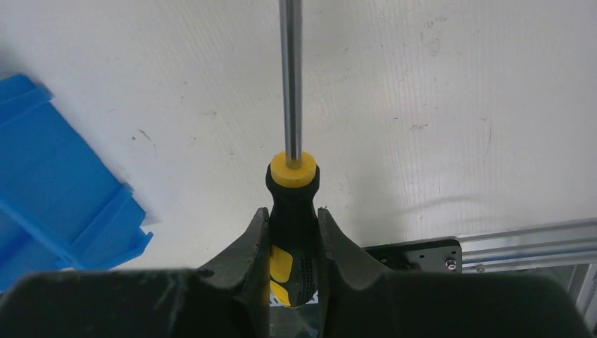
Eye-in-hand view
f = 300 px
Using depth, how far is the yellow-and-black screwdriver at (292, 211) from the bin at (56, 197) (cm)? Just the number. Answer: 30.1
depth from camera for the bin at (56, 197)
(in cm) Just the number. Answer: 30.1
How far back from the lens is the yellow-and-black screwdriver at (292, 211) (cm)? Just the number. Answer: 12.0
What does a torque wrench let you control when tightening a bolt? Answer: How much torque is applied
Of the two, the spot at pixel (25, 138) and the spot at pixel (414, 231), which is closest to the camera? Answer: spot at pixel (25, 138)
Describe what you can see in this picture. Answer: A dark gripper holds a screwdriver by its yellow and black handle above a scuffed, pale surface, with a blue plastic container at the left and some metal and black hardware along the bottom right.
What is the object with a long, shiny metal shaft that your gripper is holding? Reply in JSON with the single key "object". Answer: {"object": "screwdriver"}
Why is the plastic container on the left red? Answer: The plastic container on the left is actually blue.
